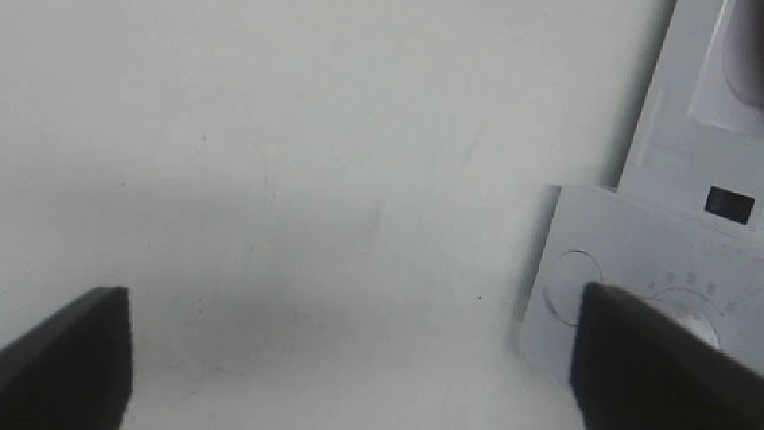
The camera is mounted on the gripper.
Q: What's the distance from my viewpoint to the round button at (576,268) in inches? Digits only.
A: 12.3
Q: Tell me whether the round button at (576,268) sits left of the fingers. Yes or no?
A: No.
